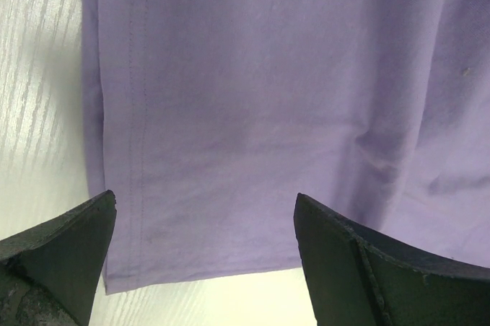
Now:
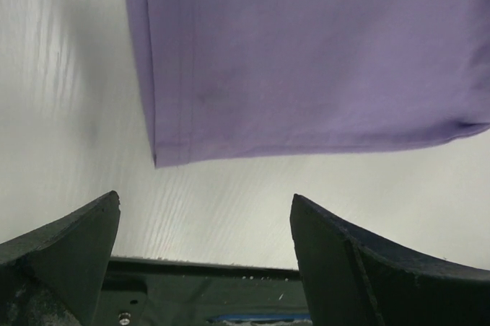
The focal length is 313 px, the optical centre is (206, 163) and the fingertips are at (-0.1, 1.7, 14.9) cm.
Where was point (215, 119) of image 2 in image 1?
[160, 254]
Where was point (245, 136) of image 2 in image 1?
[187, 265]
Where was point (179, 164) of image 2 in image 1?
[128, 290]
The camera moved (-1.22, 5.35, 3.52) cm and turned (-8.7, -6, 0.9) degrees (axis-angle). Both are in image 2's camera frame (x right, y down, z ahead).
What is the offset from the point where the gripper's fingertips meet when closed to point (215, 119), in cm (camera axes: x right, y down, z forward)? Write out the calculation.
In image 1: (160, 254)
Lens distortion: small
Corrected for the turn = (160, 254) rotated by (8.7, 6, -0.9) degrees = (195, 204)
Parallax in y = 204 - 119 = 85 px
Pixels from centre = 204 - 163 = 41 px
Depth = (focal length * move down - pixels from centre * move ahead) / parallax = (313 * 5.35 - 41 * 3.52) / 85 = (1674.55 - 144.32) / 85 = 1530.23 / 85 = 18.0 cm
Right of the camera = (x - centre x) * depth / focal length = (215 - 206) * 18.0 / 313 = 0.5 cm
Down from the camera = (y - centre y) * depth / focal length = (119 - 163) * 18.0 / 313 = -2.5 cm
From the fingertips = (right, down, depth) - fingertips = (0.5, -2.5, 18.0) - (-0.1, 1.7, 14.9) = (0.6, -4.2, 3.1) cm
If I closed now, would that point be between the fingertips? no
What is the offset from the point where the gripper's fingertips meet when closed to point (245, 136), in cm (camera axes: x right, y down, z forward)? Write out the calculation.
In image 1: (187, 265)
Lens distortion: small
Corrected for the turn = (187, 265) rotated by (8.7, 6, -0.9) degrees = (221, 214)
Parallax in y = 214 - 136 = 78 px
Pixels from centre = 214 - 163 = 51 px
Depth = (focal length * move down - pixels from centre * move ahead) / parallax = (313 * 5.35 - 51 * 3.52) / 78 = (1674.55 - 179.52) / 78 = 1495.03 / 78 = 19.2 cm
Right of the camera = (x - centre x) * depth / focal length = (245 - 206) * 19.2 / 313 = 2.4 cm
Down from the camera = (y - centre y) * depth / focal length = (136 - 163) * 19.2 / 313 = -1.7 cm
From the fingertips = (right, down, depth) - fingertips = (2.4, -1.7, 19.2) - (-0.1, 1.7, 14.9) = (2.5, -3.4, 4.3) cm
If I closed now, would that point be between the fingertips? no
